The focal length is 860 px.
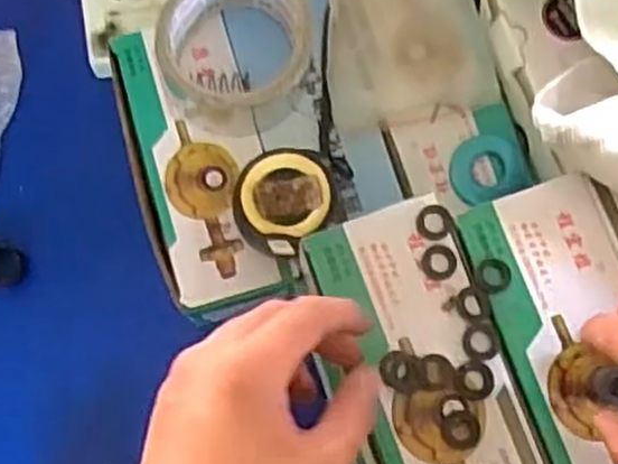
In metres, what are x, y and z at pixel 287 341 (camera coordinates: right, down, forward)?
(-0.009, 0.043, 0.338)

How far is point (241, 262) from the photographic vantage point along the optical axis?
51.3cm

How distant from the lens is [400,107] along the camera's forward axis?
53.3 cm

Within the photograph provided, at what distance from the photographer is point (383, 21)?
1.758ft

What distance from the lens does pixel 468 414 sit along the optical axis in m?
0.417

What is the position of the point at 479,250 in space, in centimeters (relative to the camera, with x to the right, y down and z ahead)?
(8.7, 0.9, 43.6)

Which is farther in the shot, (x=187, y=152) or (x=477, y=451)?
(x=187, y=152)

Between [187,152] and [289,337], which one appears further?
[187,152]

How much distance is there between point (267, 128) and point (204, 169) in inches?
1.83

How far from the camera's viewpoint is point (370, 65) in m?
0.538

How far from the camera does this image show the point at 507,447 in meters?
0.416

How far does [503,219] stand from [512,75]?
111 millimetres

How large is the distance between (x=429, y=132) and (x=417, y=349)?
6.29 inches

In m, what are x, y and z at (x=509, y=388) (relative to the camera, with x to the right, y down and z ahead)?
(0.099, 0.077, 0.422)

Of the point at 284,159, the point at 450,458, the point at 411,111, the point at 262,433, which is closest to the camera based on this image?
the point at 262,433

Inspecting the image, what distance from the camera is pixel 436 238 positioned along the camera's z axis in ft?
1.430

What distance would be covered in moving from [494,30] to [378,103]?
3.19 inches

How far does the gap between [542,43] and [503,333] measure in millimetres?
184

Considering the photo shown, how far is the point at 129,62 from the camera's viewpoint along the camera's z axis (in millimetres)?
541

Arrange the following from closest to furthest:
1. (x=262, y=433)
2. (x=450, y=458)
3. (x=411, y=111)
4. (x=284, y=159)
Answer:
(x=262, y=433)
(x=450, y=458)
(x=284, y=159)
(x=411, y=111)

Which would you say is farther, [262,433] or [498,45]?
[498,45]

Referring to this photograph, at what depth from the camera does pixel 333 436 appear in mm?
333
